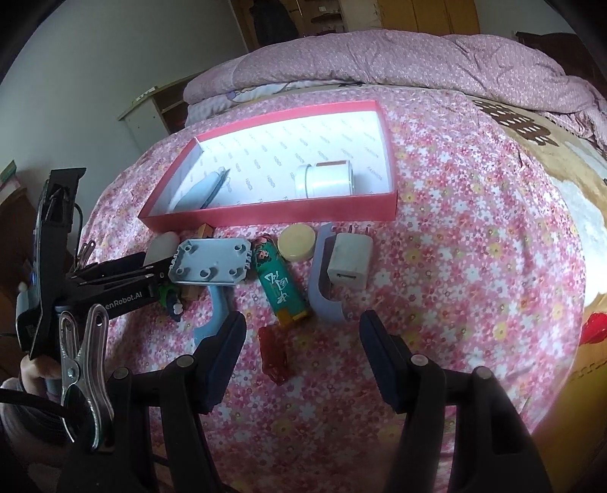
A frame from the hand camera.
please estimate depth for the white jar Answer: around 0.164 metres
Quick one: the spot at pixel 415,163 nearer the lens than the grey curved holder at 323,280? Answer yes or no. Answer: no
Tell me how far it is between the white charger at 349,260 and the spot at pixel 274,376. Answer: around 0.086 metres
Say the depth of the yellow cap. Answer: around 0.178 metres
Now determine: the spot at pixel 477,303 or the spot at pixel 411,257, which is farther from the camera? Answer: the spot at pixel 411,257
